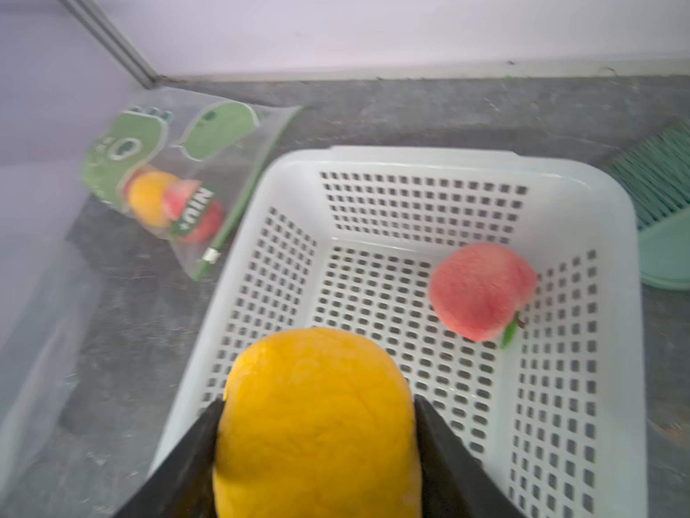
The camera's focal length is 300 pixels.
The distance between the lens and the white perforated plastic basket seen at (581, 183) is 20.4 cm.
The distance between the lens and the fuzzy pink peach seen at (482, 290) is 23.1 cm.
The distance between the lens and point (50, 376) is 40.3 cm.
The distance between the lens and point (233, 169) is 37.3 cm.
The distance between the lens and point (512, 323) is 25.3 cm.
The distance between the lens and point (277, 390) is 7.7 cm.
